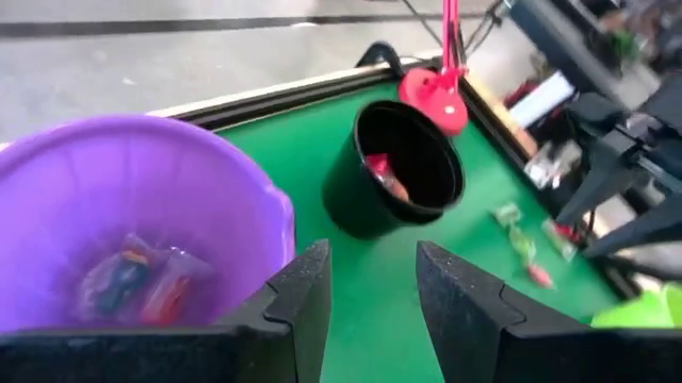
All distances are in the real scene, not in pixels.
Input: dist the spot at x=398, y=79 to the spot at x=594, y=96?
Output: I get 37.2 centimeters.
Input: Find the difference in distance from the camera, the spot at x=60, y=78 versus the spot at x=661, y=150.
Output: The spot at x=60, y=78 is farther by 95.6 centimeters.
Input: Distance of the spot at x=141, y=287 from the lens?
Output: Its depth is about 27.6 centimeters.
Input: What's the range from the camera to the spot at x=398, y=79?
Output: Close to 63.8 centimeters.
Input: How much farther from the viewer is the spot at x=368, y=240 than the spot at x=594, y=96?
Output: It's 11.8 centimeters farther away.
Input: Guess how far the spot at x=36, y=323 is from the lens.
Output: Its depth is about 21.8 centimeters.
Input: Find the distance between the spot at x=36, y=323 and the spot at x=661, y=150.
Output: 45.7 centimeters
